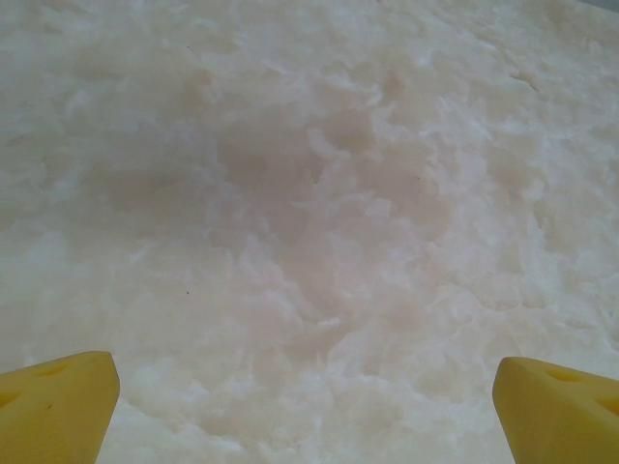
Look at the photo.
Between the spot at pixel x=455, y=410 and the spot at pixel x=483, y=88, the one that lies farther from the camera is the spot at pixel x=483, y=88.
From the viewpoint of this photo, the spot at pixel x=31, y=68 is 23.5 cm away.
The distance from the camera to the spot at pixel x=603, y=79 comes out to 35.0 cm.
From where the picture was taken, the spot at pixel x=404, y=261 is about 25.5 cm away.
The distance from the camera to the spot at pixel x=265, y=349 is 22.0 cm.
